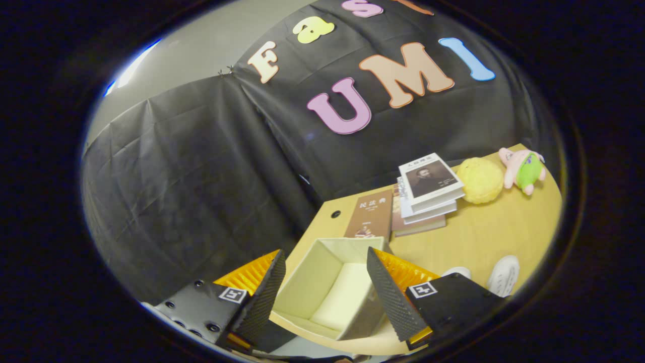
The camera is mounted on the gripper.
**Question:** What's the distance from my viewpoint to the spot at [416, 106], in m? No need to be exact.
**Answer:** Depth: 0.61 meters.

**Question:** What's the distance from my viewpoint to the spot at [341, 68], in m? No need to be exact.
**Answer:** Depth: 0.64 meters.

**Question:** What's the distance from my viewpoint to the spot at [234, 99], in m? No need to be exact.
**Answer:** Depth: 0.89 meters.

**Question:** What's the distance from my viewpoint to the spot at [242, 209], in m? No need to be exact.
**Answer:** Depth: 0.77 meters.

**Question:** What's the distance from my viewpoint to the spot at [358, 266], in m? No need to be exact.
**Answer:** Depth: 0.41 meters.

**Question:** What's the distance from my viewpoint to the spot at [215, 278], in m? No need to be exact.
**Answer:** Depth: 0.51 meters.

